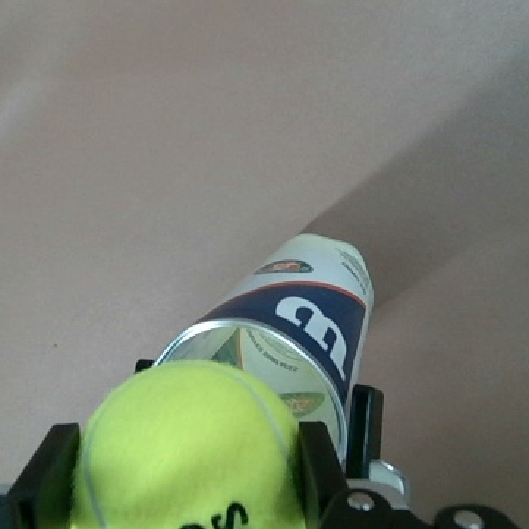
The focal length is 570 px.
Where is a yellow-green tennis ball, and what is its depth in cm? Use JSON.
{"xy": [188, 494], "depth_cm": 12.5}
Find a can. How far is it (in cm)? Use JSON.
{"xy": [289, 326], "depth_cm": 19.9}
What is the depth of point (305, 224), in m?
0.397
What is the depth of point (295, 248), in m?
0.335
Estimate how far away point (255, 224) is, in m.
0.407
